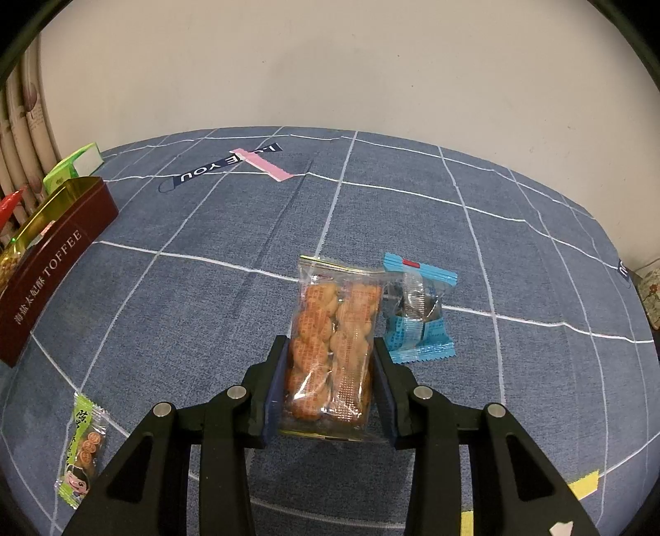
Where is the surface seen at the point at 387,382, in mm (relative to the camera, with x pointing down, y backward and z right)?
(36, -82, 20)

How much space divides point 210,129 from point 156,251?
0.326m

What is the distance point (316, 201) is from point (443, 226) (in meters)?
0.110

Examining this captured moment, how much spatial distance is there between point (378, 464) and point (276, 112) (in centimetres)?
44.4

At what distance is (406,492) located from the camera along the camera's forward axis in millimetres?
81

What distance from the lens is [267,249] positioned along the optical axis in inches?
6.79

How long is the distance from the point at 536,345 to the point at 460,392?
7.4cm

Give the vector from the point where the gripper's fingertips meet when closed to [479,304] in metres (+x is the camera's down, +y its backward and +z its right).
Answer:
(-0.020, -0.019, 0.098)

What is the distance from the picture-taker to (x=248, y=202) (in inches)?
8.25

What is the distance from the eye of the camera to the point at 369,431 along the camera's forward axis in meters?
0.101

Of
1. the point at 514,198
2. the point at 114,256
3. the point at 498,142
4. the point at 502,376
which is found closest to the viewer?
the point at 502,376

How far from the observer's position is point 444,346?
0.126 m

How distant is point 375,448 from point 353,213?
16.7cm

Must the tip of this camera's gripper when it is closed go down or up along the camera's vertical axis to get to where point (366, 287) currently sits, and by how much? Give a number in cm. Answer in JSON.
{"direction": "up", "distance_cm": 3.3}

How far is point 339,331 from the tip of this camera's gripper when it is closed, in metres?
0.022

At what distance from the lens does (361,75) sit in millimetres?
273

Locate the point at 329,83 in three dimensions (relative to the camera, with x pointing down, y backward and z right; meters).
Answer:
(-0.288, -0.291, -0.001)

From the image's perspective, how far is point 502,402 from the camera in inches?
4.14

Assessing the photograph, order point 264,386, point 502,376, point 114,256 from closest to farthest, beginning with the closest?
point 264,386 < point 502,376 < point 114,256

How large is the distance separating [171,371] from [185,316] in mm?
36

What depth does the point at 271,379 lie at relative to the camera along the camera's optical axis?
82 mm

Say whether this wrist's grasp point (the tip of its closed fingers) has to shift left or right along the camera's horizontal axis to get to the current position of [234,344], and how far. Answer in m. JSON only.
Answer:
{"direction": "left", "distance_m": 0.053}

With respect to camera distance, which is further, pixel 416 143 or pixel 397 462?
pixel 416 143

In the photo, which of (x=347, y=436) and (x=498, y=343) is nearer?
(x=347, y=436)

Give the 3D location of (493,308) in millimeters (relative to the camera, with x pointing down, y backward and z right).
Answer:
(19, -146, 111)

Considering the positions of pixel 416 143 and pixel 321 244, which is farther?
pixel 416 143

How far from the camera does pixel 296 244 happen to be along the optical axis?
0.578 ft
